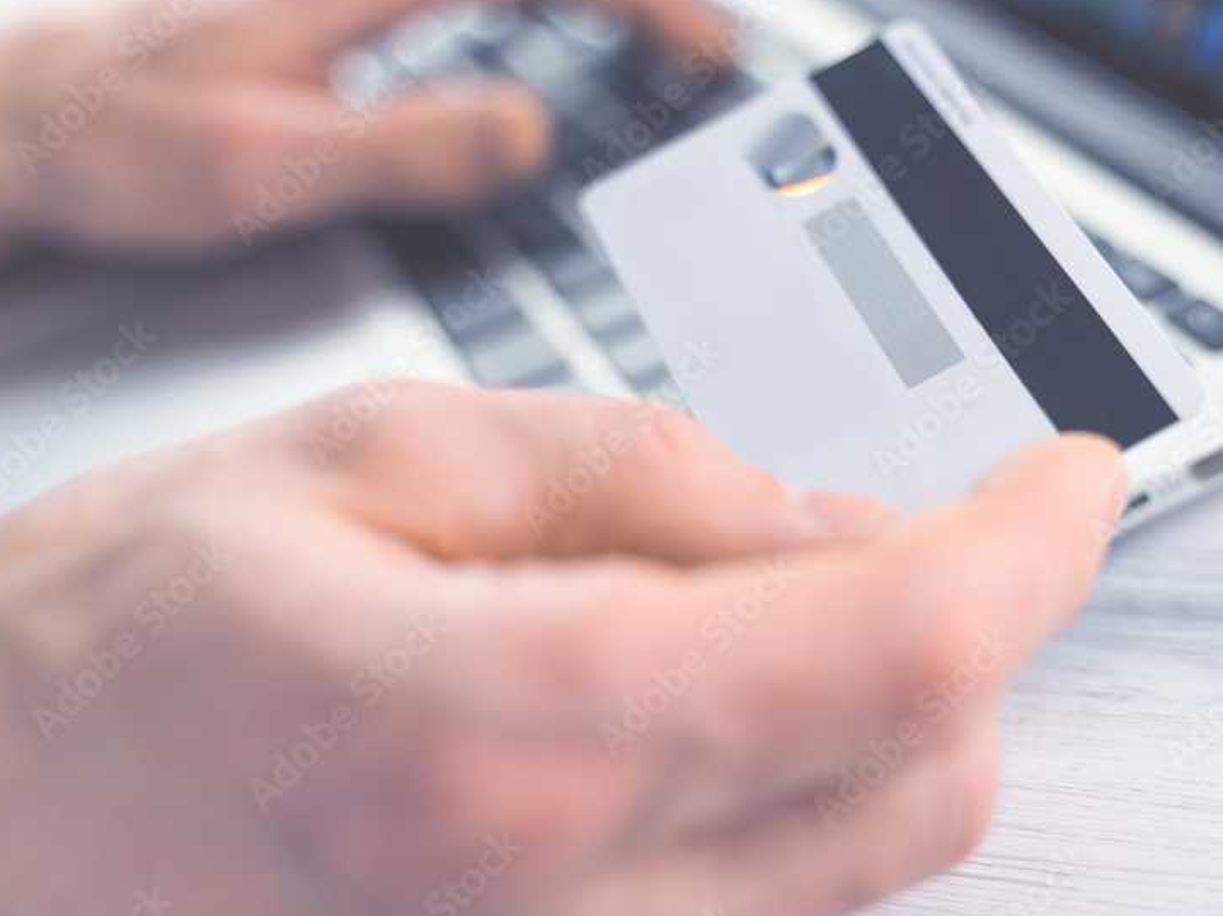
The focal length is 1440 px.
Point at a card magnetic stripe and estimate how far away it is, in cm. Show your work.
Pixel: (992, 254)
Opposite edges: (842, 63), (1138, 441)
Apparent span = sqrt((1138 - 842)^2 + (441 - 63)^2) = 480 px
Actual span: about 7.0 cm
Depth = focal length * actual span / apparent span = 1440 * 7.0 / 480 = 21.0 cm
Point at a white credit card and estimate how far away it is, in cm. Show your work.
Pixel: (879, 283)
Opposite edges: (608, 176), (1191, 416)
Apparent span = sqrt((1191 - 608)^2 + (416 - 176)^2) = 630 px
Actual span: about 9.5 cm
Depth = focal length * actual span / apparent span = 1440 * 9.5 / 630 = 21.7 cm
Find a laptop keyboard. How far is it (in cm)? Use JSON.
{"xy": [544, 244], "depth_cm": 30.3}
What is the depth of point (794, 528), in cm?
17.8
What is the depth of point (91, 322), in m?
0.317
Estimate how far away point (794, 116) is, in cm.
24.2
